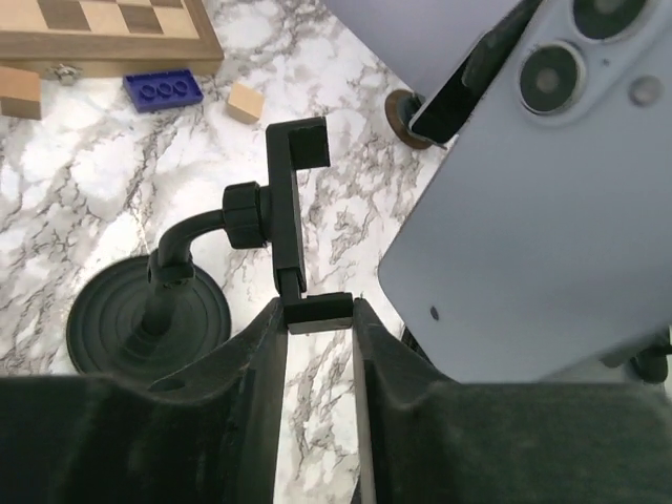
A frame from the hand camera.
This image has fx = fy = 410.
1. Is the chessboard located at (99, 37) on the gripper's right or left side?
Left for the chessboard located at (99, 37).
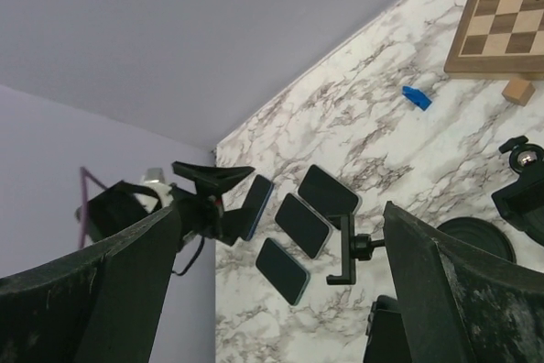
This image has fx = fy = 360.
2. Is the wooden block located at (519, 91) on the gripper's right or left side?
Right for the wooden block located at (519, 91).
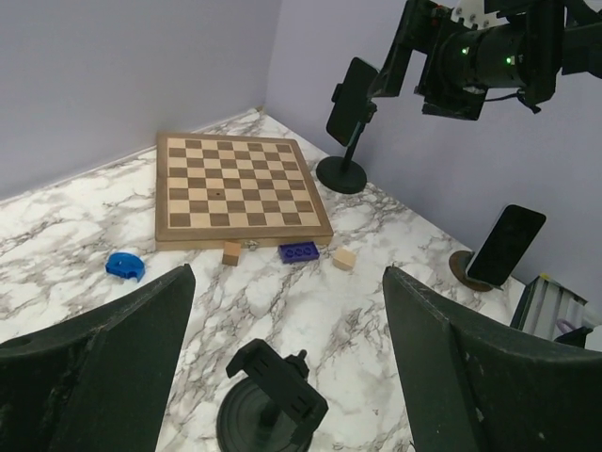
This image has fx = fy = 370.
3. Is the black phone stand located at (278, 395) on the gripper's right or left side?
Left for the black phone stand located at (278, 395).
